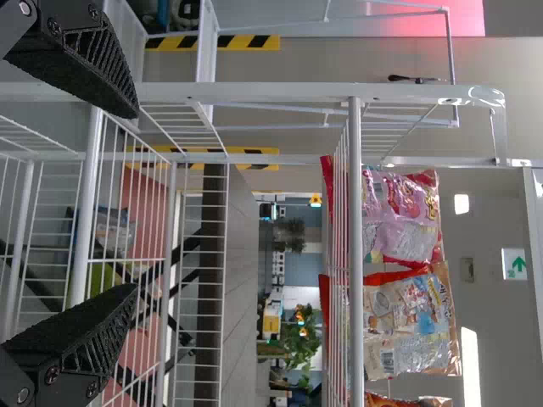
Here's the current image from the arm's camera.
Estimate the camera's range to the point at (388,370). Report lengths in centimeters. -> 52 cm
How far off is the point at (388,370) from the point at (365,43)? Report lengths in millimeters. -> 1622 mm
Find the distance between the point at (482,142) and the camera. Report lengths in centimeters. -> 157 cm
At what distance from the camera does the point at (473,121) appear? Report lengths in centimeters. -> 159 cm
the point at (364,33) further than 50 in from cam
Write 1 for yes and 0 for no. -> 1
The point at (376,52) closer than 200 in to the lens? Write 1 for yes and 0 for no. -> 1
